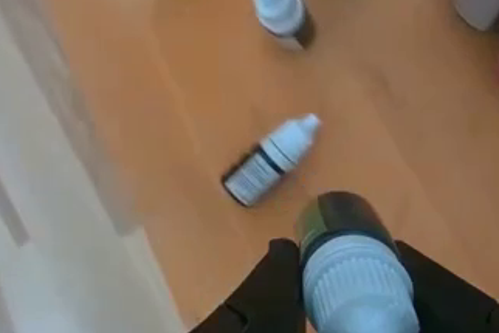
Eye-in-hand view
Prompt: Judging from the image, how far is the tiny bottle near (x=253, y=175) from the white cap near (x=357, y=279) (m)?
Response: Approximately 0.132 m

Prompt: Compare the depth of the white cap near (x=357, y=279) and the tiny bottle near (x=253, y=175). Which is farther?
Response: The tiny bottle

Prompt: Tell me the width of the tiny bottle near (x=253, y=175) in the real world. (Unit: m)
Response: Approximately 0.017 m

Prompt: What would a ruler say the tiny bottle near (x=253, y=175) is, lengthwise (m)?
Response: Approximately 0.048 m

